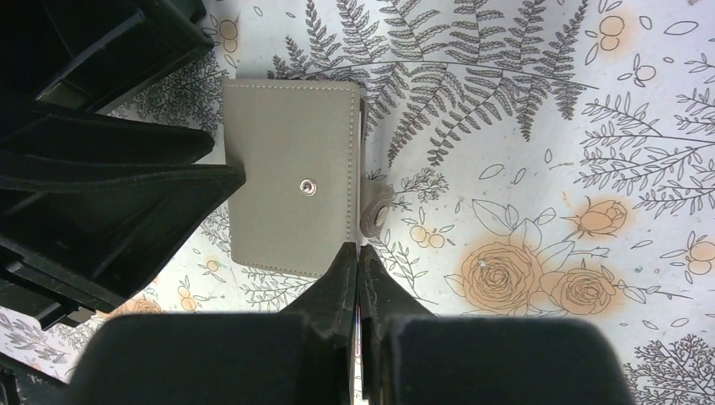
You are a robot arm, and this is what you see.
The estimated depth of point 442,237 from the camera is 19.5 centimetres.
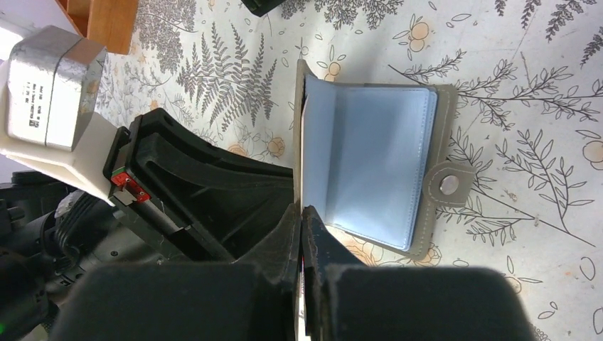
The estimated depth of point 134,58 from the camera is 41.1 centimetres.
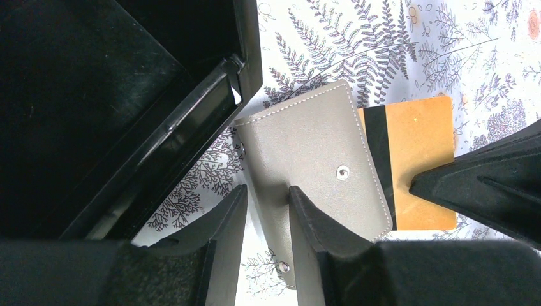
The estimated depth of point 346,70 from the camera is 18.7 centimetres.
